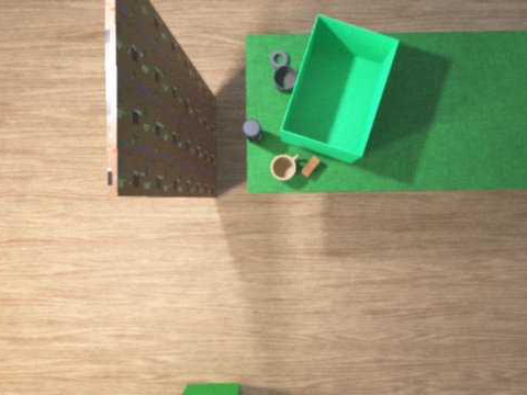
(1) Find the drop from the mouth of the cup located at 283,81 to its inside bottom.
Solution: 4.9cm
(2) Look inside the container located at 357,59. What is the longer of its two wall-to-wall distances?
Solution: 32.8cm
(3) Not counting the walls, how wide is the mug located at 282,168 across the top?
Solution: 6.6cm
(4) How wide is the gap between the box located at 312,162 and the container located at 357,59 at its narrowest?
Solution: 1.8cm
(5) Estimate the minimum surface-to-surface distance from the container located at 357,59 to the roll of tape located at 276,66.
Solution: 5.8cm
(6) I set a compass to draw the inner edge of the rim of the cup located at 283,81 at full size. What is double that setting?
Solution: 7.0cm
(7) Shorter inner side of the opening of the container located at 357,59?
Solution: 22.7cm
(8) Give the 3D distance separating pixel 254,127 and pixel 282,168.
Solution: 18.6cm
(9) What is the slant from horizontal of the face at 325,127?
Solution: 0 degrees
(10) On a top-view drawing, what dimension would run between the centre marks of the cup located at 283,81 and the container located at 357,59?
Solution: 16.0cm
